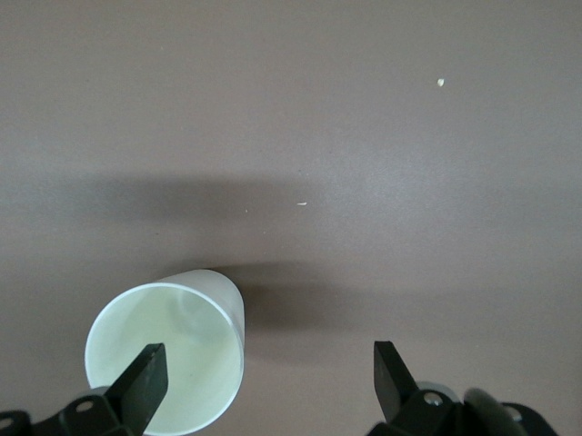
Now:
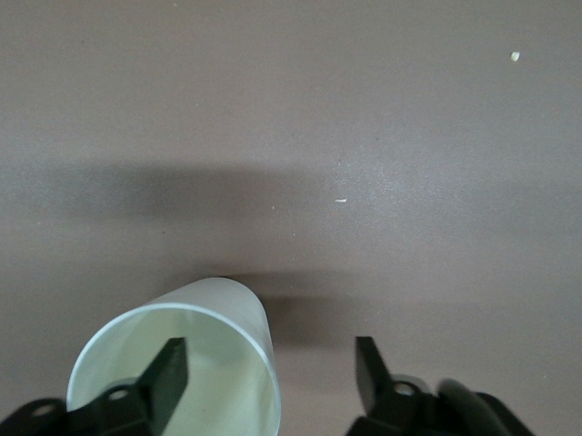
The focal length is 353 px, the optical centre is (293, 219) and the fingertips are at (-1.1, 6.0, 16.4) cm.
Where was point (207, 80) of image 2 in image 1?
[189, 108]
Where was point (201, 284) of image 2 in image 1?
[188, 275]
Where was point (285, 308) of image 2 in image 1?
[259, 294]
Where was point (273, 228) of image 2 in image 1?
[247, 228]
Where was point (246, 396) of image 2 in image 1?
[225, 362]
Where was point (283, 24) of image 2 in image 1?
[250, 62]
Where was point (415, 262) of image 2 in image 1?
[365, 253]
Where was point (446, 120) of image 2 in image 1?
[386, 135]
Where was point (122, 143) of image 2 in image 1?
[121, 161]
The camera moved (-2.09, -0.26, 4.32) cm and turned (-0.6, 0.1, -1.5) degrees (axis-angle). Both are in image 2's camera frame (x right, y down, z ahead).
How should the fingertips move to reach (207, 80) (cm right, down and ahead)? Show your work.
Match in image 1: (189, 108)
Lens distortion: small
Without the rotation = (189, 108) rotated by (0.6, -0.1, 1.5) degrees = (191, 101)
Shift in y = 101 - 80 = 21 px
Pixels from centre = 101 - 219 = -118 px
Depth = (focal length * move down - pixels from centre * move ahead) / shift = (353 * (-0.26) - (-118) * 4.32) / 21 = (-91.78 - (-509.76)) / 21 = 417.98 / 21 = 19.9 cm
Right of the camera = (x - centre x) * depth / focal length = (207 - 293) * 19.9 / 353 = -4.8 cm
Down from the camera = (y - centre y) * depth / focal length = (80 - 219) * 19.9 / 353 = -7.8 cm
From the fingertips = (right, down, depth) - fingertips = (-4.8, -7.8, 19.9) - (-1.1, 6.0, 16.4) = (-3.7, -13.8, 3.5) cm
Is that point where the fingertips would close? no
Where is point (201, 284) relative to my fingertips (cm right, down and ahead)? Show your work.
Match in image 1: (188, 275)
Lens distortion: small
Without the rotation = (188, 275) rotated by (0.6, -0.1, 1.5) degrees = (186, 268)
Shift in y = 268 - 284 = -16 px
Pixels from centre = 268 - 219 = 49 px
Depth = (focal length * move down - pixels from centre * move ahead) / shift = (353 * (-0.26) - 49 * 4.32) / (-16) = (-91.78 - 211.68) / (-16) = -303.46 / (-16) = 19.0 cm
Right of the camera = (x - centre x) * depth / focal length = (201 - 293) * 19.0 / 353 = -5.0 cm
Down from the camera = (y - centre y) * depth / focal length = (284 - 219) * 19.0 / 353 = 3.5 cm
From the fingertips = (right, down, depth) - fingertips = (-5.0, 3.5, 19.0) - (-1.1, 6.0, 16.4) = (-3.9, -2.5, 2.6) cm
Is that point where the fingertips would close? no
